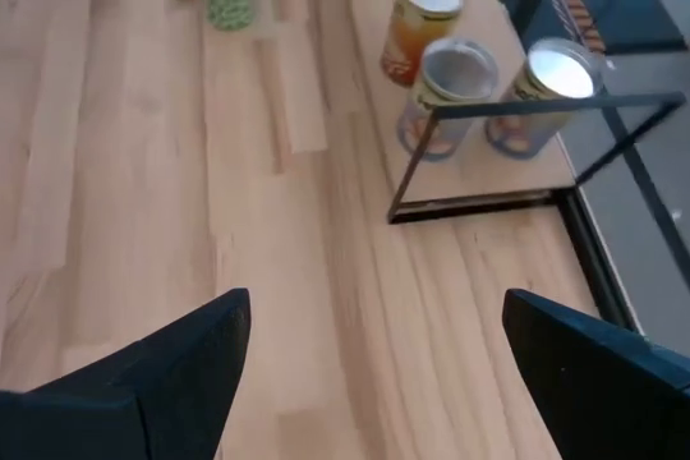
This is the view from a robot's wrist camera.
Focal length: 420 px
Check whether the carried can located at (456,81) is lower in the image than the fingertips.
No.
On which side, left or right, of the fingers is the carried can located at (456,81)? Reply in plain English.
Horizontally, the carried can located at (456,81) is offset from the gripper to the right.
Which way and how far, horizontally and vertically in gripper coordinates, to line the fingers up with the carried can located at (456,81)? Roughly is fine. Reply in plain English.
To line the gripper up with the carried can located at (456,81) in its own frame, it should move 9 centimeters to the right and 5 centimeters up.
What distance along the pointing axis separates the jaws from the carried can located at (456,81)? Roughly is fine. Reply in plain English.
The gripper's remaining advance to be level with the carried can located at (456,81) is 28 centimeters.
